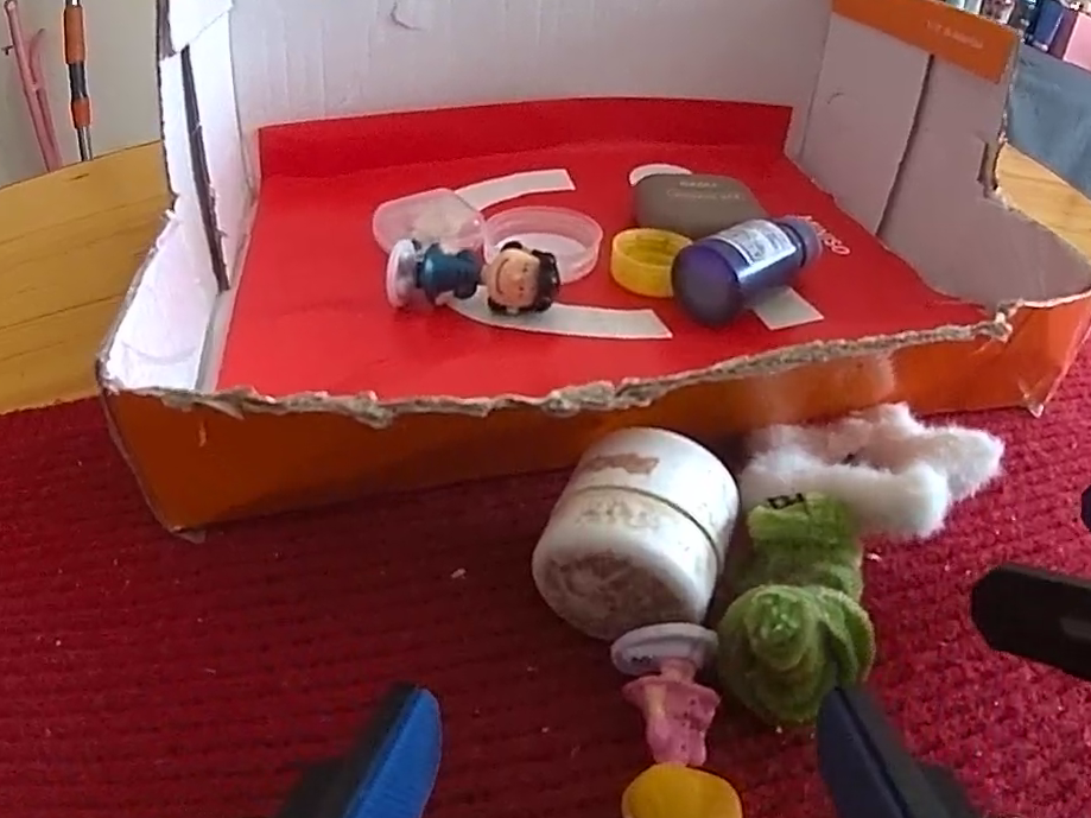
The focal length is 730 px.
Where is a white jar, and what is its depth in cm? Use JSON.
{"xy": [638, 543], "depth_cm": 12.7}
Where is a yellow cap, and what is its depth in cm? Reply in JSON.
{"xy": [645, 257], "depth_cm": 24.4}
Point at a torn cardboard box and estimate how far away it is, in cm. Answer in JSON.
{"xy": [342, 446], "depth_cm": 13.5}
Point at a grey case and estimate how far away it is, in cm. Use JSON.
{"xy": [692, 202], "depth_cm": 25.1}
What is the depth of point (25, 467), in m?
0.158
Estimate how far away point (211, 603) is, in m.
0.142
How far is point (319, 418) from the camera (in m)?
0.126
